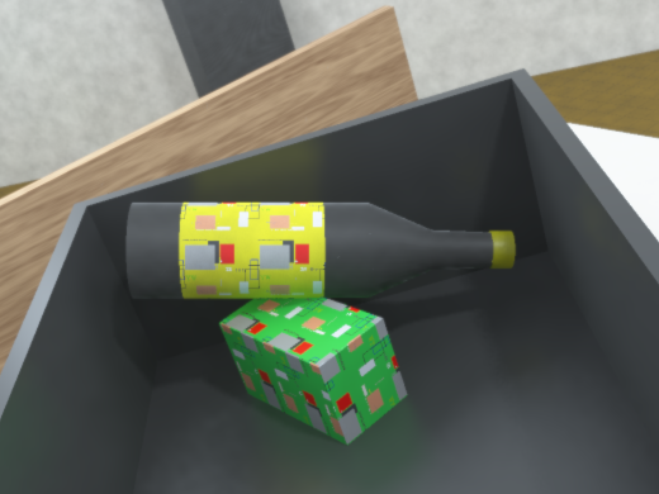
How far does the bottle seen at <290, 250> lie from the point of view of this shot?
I'd estimate 29.1 in.
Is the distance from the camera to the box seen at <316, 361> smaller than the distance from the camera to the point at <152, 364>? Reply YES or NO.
YES
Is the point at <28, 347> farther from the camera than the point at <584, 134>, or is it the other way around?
That's the point at <584, 134>.
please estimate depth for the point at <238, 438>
It's 30.1 in away.
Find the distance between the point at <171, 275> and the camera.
That's 29.1 in.
